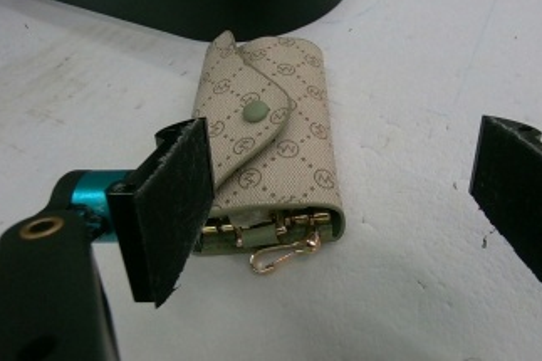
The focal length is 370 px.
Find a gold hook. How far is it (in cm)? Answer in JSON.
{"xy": [304, 247], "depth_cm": 13.5}
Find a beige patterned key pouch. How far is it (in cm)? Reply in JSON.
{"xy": [260, 101], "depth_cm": 14.3}
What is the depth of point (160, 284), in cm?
7.5
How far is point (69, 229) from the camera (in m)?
0.064
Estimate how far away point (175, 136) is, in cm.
8.8
